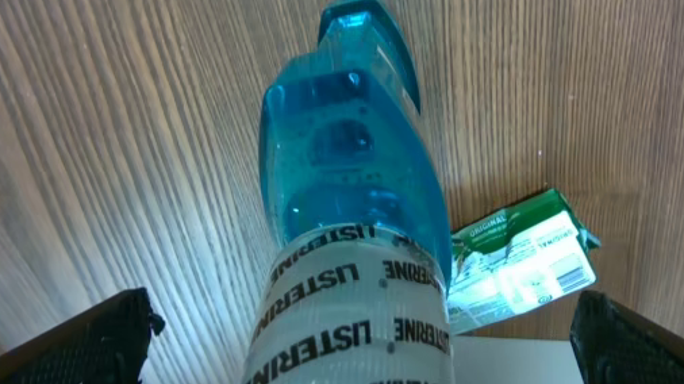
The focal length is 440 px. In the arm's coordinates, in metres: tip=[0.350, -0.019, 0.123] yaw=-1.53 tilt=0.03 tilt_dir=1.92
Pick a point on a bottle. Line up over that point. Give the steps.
Bottle: pixel (350, 336)
Where the gripper would land: (369, 101)
Offset right in the image ≈ 0.000 m
Offset up in the image ≈ 0.027 m (as if seen from straight overhead; perspective puts the point's pixel below the landing spot)
Image right, in the arm's axes = (cos(yaw), sin(yaw)) = (cos(-1.53), sin(-1.53)) = (0.041, -0.999)
Image up, in the arm's axes = (-sin(yaw), cos(yaw)) = (0.999, 0.041)
Move = offset right × image right + offset up × image up = 0.000 × (0.041, -0.999) + 0.027 × (0.999, 0.041) = (0.027, 0.001) m
Goal = tip + move = (0.350, -0.019) + (0.027, 0.001) = (0.377, -0.018) m
Length of the move = √(0.027² + 0.001²) = 0.027 m
Lined up before moving (within 0.02 m)? 0.027 ≥ 0.02, so no
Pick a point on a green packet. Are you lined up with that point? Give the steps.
Green packet: pixel (521, 250)
Where the gripper would land: (369, 101)
Offset right in the image ≈ 0.076 m
Offset up in the image ≈ -0.063 m
Image right, in the arm's axes = (cos(yaw), sin(yaw)) = (cos(-1.53), sin(-1.53)) = (0.041, -0.999)
Image up, in the arm's axes = (-sin(yaw), cos(yaw)) = (0.999, 0.041)
Move = offset right × image right + offset up × image up = 0.076 × (0.041, -0.999) + (-0.063) × (0.999, 0.041) = (-0.060, -0.079) m
Goal = tip + move = (0.350, -0.019) + (-0.060, -0.079) = (0.290, -0.098) m
Length of the move = √((-0.060)² + (-0.079)²) = 0.099 m
Lined up (within 0.02 m)? 0.099 ≥ 0.02, so no
